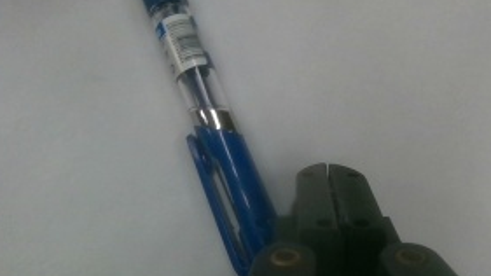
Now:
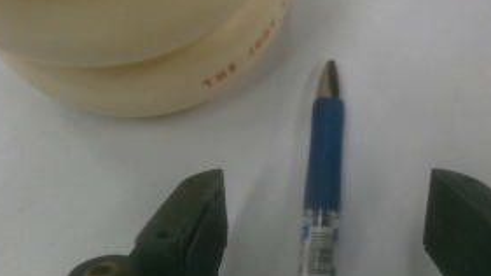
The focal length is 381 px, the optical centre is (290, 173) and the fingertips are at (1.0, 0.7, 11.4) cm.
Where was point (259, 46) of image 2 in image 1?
out of view
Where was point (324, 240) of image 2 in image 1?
[183, 27]
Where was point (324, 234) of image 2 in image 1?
[180, 22]
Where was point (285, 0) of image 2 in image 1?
out of view
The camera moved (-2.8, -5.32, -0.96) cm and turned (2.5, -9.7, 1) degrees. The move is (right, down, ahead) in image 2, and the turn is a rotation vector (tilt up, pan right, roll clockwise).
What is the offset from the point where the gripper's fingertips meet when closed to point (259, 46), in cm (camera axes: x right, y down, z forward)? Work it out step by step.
Match in image 1: out of view, so can't triangulate
Estimated depth ≈ 12.3 cm
Right of the camera = (x - centre x) * depth / focal length = (259 - 290) * 12.3 / 381 = -1.0 cm
Down from the camera = (y - centre y) * depth / focal length = (46 - 173) * 12.3 / 381 = -4.1 cm
From the fingertips = (right, down, depth) - fingertips = (-1.0, -4.1, 12.3) - (1.0, 0.7, 11.4) = (-2.0, -4.8, 0.9) cm
Between the fingers? no
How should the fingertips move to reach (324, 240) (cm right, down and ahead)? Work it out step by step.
Match in image 1: (183, 27)
Lens distortion: small
With the camera's turn undone = (183, 27) rotated by (-2.5, 9.7, -1) degrees = (249, 51)
Disparity in y = 51 - 240 = -189 px
Pixels from centre = 51 - 173 = -122 px
Depth = (focal length * move down - pixels from centre * move ahead) / disparity = (381 * (-5.32) - (-122) * (-0.96)) / (-189) = (-2026.92 - 117.12) / (-189) = -2144.04 / (-189) = 11.3 cm
Right of the camera = (x - centre x) * depth / focal length = (324 - 290) * 11.3 / 381 = 1.0 cm
Down from the camera = (y - centre y) * depth / focal length = (240 - 173) * 11.3 / 381 = 2.0 cm
From the fingertips = (right, down, depth) - fingertips = (1.0, 2.0, 11.3) - (1.0, 0.7, 11.4) = (0.0, 1.3, -0.1) cm
Between the fingers? maybe
